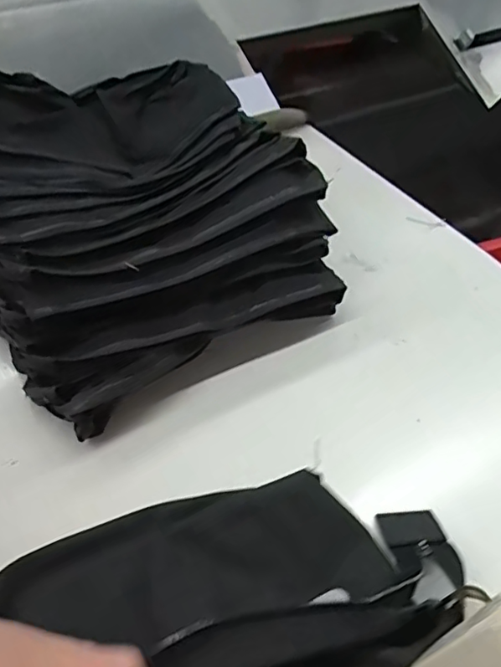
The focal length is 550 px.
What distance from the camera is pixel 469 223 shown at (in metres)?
1.40

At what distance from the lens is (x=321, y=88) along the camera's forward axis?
206.7 centimetres

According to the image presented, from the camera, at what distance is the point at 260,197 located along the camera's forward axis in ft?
1.41

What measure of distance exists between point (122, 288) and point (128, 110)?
0.736 feet

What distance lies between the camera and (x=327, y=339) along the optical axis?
45.4 centimetres

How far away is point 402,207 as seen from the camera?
1.878ft

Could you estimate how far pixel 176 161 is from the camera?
46.6 cm

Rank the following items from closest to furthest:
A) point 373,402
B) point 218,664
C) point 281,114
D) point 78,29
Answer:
point 218,664 < point 373,402 < point 281,114 < point 78,29

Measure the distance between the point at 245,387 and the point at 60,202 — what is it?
0.20 metres

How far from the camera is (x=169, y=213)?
430mm

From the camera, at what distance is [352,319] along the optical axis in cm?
47.0

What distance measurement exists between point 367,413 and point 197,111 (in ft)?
0.98

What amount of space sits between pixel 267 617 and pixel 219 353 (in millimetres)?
211

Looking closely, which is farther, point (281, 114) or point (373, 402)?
point (281, 114)

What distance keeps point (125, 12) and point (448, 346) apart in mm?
758

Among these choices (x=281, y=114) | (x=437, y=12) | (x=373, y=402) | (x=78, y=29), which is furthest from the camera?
(x=437, y=12)

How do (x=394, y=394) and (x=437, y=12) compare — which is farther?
(x=437, y=12)

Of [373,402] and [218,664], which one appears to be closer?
[218,664]

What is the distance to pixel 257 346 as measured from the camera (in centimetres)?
43.6

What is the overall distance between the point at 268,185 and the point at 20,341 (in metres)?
0.22

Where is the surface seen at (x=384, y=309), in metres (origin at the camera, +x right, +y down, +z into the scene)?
(0.113, -0.020, 0.482)

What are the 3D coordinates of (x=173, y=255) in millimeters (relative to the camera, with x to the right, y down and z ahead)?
(-57, -57, 407)

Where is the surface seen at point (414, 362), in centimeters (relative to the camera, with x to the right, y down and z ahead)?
(12.9, 2.4, 44.8)
